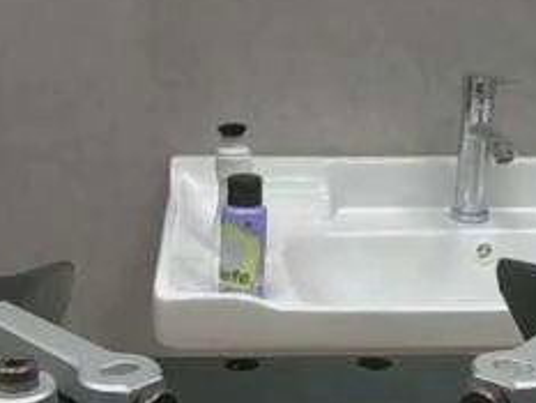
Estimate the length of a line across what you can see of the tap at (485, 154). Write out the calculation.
Physical size ≈ 19.1 cm
Opposite edges: (479, 221), (493, 77)
Size in pixels = √((493 − 479)² + (221 − 77)²) = 145 px
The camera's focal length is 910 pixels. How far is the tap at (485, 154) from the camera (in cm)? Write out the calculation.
Distance = focal length × physical size / size in pixels = 910 × 19.1 / 145 = 119.9 cm
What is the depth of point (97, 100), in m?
1.209
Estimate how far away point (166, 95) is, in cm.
121.3
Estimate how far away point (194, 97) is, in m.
1.215
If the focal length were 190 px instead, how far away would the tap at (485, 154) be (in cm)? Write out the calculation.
Distance = focal length × physical size / size in pixels = 190 × 19.1 / 145 = 25.0 cm
